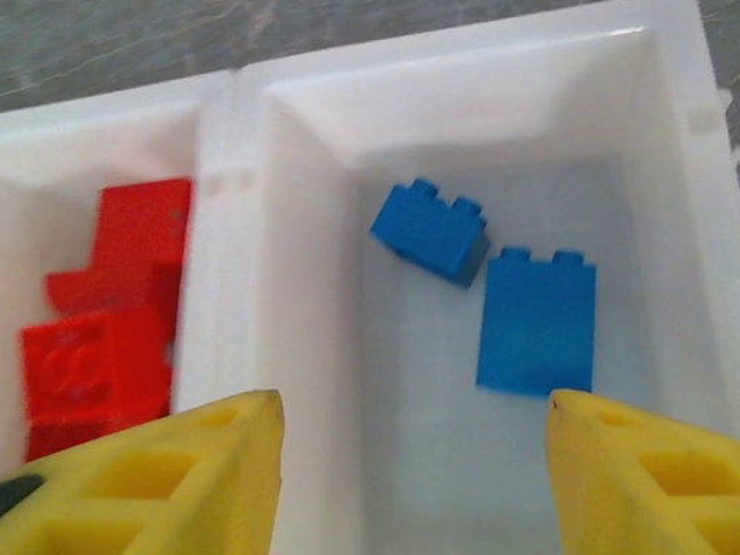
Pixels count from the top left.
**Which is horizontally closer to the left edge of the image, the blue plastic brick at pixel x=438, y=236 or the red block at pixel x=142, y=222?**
The red block.

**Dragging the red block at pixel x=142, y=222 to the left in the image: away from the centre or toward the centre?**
Away from the centre.

